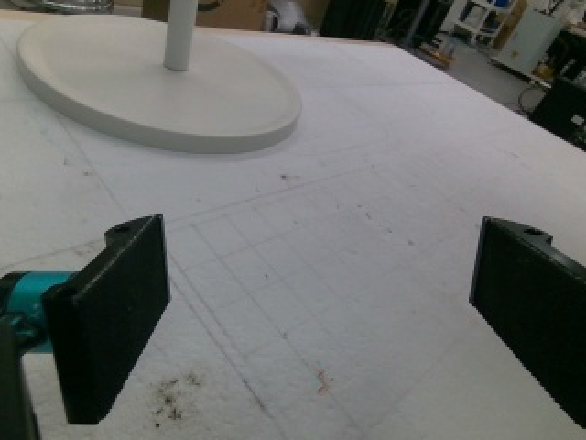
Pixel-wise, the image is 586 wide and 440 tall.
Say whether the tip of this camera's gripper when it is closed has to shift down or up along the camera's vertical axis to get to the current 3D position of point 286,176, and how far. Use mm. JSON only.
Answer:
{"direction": "up", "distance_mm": 36}

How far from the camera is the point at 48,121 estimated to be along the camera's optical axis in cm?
22.6

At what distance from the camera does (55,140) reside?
0.706 feet

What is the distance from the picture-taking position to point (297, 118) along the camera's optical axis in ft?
1.022

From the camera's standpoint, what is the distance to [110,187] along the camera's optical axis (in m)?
0.201

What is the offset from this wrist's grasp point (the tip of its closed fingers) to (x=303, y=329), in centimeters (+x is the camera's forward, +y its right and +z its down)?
(5.8, -0.2, 4.0)

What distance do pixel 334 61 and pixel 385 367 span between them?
423 millimetres

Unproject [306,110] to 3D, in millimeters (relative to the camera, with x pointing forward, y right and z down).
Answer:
(354, 12, -97)

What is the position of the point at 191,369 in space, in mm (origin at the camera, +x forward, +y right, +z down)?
(143, -37, 54)

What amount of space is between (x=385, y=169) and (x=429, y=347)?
0.161 metres

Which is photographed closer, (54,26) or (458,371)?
(458,371)

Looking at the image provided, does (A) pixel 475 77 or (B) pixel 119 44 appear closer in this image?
(B) pixel 119 44

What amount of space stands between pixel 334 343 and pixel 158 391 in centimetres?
7.4

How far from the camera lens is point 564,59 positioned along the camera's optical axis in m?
3.627

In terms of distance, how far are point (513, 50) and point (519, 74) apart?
0.234 meters

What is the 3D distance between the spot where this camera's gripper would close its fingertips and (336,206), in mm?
141

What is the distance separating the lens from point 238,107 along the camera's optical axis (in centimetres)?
29.1

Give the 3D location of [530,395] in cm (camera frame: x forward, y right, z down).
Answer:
(18.5, 10.9, 8.1)

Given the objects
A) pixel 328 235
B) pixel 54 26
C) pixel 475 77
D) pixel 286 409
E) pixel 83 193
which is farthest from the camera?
pixel 475 77

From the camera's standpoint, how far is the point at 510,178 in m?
0.382

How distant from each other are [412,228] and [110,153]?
0.191 metres

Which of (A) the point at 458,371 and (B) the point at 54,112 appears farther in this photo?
(B) the point at 54,112

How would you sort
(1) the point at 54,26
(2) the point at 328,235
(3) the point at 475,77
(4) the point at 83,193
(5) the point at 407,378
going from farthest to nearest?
(3) the point at 475,77 → (1) the point at 54,26 → (2) the point at 328,235 → (4) the point at 83,193 → (5) the point at 407,378

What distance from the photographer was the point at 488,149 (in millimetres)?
426

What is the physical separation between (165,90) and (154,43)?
8.9cm

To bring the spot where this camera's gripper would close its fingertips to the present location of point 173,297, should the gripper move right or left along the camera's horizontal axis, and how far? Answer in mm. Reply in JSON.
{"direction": "left", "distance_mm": 56}

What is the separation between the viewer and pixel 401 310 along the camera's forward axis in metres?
0.200
